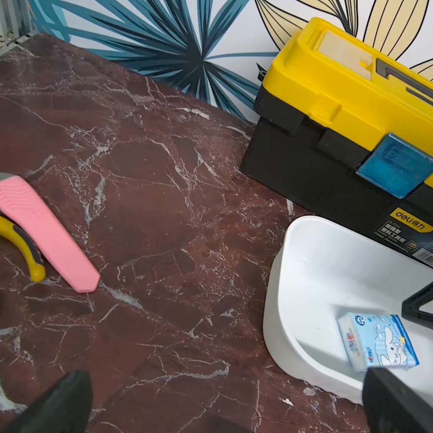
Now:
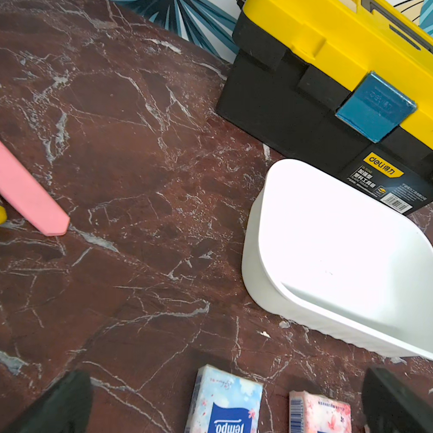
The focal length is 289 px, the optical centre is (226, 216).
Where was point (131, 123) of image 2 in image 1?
[160, 184]
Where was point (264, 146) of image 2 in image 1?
[288, 202]
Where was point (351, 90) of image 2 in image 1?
[370, 150]
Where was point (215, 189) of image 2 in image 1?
[238, 245]
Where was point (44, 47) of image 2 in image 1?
[91, 122]
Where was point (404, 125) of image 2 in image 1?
[428, 181]
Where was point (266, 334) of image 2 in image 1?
[289, 402]
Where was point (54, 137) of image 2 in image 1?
[92, 200]
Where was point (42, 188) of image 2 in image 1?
[78, 247]
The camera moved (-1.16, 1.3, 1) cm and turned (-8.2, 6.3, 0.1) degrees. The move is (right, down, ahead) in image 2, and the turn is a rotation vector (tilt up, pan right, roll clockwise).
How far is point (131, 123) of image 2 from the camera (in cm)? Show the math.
Same point in image 1: (160, 184)
Lens distortion: small, but non-square pixels can throw off triangulation
Depth ~ 34.4 cm
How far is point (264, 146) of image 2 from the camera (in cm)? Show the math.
Same point in image 1: (288, 202)
Lens distortion: small, but non-square pixels can throw off triangulation
Depth ~ 42.9 cm
